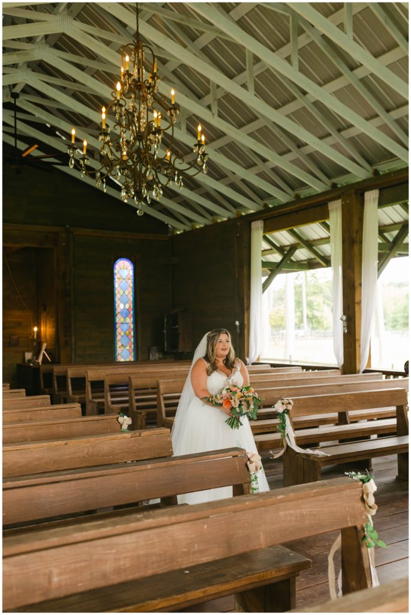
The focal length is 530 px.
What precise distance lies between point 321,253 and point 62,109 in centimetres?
655

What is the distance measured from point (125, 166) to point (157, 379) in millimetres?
2365

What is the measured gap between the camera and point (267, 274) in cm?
1470

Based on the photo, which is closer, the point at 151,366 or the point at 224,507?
the point at 224,507

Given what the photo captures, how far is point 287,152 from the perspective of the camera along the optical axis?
918 cm

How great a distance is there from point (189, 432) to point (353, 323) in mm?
4818

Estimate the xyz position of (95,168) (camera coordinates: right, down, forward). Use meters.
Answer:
(-2.48, -3.11, 11.98)

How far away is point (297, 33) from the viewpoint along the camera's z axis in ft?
21.8

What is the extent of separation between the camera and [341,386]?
565 centimetres

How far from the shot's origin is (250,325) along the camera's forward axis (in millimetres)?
10797

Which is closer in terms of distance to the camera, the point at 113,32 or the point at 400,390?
the point at 400,390

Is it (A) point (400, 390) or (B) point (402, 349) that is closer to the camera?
(A) point (400, 390)

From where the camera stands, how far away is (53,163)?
29.2 ft

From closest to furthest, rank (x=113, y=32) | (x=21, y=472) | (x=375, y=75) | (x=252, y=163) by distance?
(x=21, y=472) → (x=375, y=75) → (x=113, y=32) → (x=252, y=163)

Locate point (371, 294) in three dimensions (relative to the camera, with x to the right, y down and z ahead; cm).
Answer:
(256, -20, 825)

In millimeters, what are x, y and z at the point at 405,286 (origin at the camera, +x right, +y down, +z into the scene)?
(5582, -578, 14922)

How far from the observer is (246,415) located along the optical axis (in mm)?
4316

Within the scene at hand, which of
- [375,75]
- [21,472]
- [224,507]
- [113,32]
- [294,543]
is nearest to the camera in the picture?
[224,507]

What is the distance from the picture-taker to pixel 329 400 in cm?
472

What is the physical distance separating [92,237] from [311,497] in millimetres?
11725

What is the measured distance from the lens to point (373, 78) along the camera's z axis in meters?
6.90

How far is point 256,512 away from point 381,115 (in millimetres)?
6568

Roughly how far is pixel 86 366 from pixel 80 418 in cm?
515
